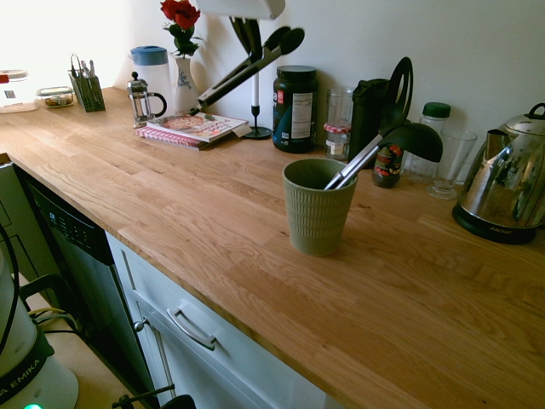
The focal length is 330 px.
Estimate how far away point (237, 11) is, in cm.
59.2
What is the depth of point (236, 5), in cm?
58.2
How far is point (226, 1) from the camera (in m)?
0.589
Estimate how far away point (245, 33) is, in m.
0.632
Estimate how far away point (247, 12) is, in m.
0.578
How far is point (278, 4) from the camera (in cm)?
54.6
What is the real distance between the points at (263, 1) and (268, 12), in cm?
1.9
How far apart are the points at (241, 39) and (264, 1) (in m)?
0.131
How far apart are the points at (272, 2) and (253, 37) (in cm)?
10.9
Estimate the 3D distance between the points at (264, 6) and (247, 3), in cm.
3.9
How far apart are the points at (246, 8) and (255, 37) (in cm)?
7.2
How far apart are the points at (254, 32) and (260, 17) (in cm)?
6.7
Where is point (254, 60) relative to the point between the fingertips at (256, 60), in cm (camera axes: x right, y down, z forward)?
-0.5, 0.5, -1.3
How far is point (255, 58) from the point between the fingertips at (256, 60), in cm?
1.5
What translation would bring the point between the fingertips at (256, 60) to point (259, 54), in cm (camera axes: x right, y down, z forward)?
0.6, -0.6, -1.3
